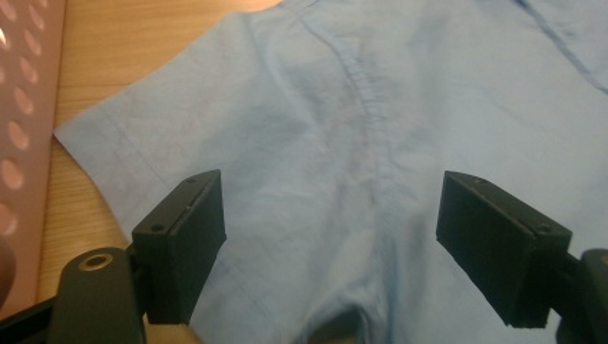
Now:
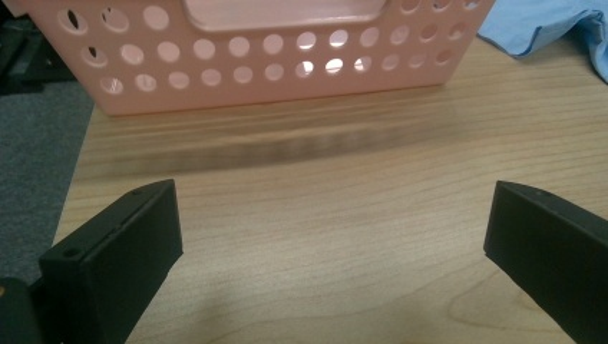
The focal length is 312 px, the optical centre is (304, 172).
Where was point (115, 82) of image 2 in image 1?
out of view
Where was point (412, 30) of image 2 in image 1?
out of view
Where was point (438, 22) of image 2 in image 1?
out of view
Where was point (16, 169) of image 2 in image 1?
out of view
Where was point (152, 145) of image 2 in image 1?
out of view
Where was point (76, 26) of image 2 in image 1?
out of view
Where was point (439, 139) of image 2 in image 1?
out of view
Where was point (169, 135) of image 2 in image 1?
out of view
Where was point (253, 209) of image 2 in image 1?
out of view
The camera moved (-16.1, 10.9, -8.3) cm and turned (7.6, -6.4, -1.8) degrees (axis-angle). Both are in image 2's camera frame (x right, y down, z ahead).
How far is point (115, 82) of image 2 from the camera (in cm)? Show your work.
Same point in image 1: out of view, so can't triangulate
Estimated depth ≈ 14.9 cm
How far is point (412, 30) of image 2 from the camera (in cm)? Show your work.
Same point in image 1: out of view, so can't triangulate
Estimated depth ≈ 14.5 cm
